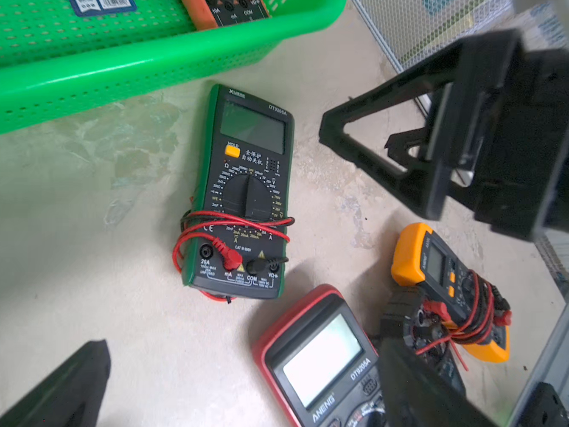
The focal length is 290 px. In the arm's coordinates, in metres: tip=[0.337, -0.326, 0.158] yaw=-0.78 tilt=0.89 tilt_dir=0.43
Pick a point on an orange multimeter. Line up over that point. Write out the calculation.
Orange multimeter: at (427, 267)
Spot straight below the gripper: (174, 325)
Error right in the picture ~ 0.233 m
Error up in the picture ~ 0.045 m
Picture right, in the arm's axes = (cos(yaw), sin(yaw)) = (cos(-0.78), sin(-0.78)) = (0.711, -0.703)
Picture up, in the arm's axes = (-sin(yaw), cos(yaw)) = (0.703, 0.711)
Move = error right * picture right + error up * picture up = 0.233 * (0.711, -0.703) + 0.045 * (0.703, 0.711) = (0.197, -0.132) m
Goal = tip + move = (0.337, -0.326) + (0.197, -0.132) = (0.534, -0.458) m
Distance to move = sqrt(0.197**2 + (-0.132)**2) = 0.237 m
Lined up to begin with (within 0.02 m)? 0.237 >= 0.02, so no
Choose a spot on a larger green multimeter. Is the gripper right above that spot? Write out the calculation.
Larger green multimeter: at (243, 187)
Spot straight below the gripper: (174, 325)
Error right in the picture ~ 0.042 m
Error up in the picture ~ 0.097 m
Picture right, in the arm's axes = (cos(yaw), sin(yaw)) = (cos(-0.78), sin(-0.78)) = (0.711, -0.703)
Picture up, in the arm's axes = (-sin(yaw), cos(yaw)) = (0.703, 0.711)
Move = error right * picture right + error up * picture up = 0.042 * (0.711, -0.703) + 0.097 * (0.703, 0.711) = (0.098, 0.039) m
Goal = tip + move = (0.337, -0.326) + (0.098, 0.039) = (0.435, -0.287) m
Distance to move = sqrt(0.098**2 + 0.039**2) = 0.105 m
Lined up (within 0.02 m)? 0.105 >= 0.02, so no
